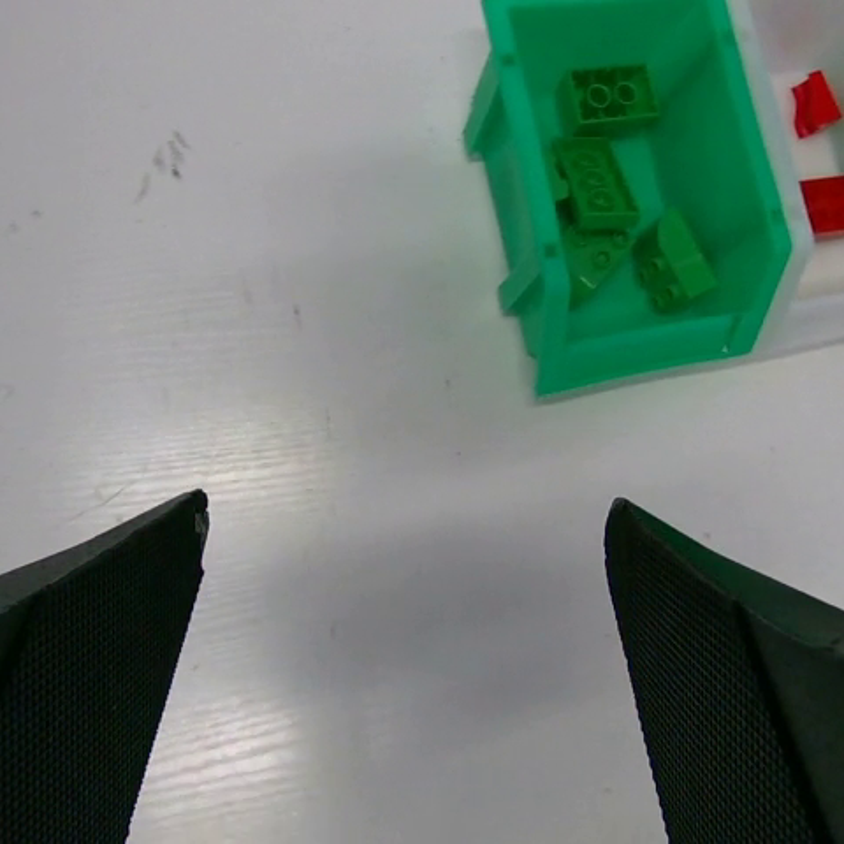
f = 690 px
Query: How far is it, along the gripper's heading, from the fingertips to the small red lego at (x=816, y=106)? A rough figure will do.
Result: Looks like 32 cm.
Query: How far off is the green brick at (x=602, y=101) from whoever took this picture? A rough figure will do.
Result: Roughly 38 cm.
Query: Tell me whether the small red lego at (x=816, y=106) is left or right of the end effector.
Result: I'd say right.
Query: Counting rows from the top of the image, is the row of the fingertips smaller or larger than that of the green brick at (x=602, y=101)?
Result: The row number is larger for the fingertips.
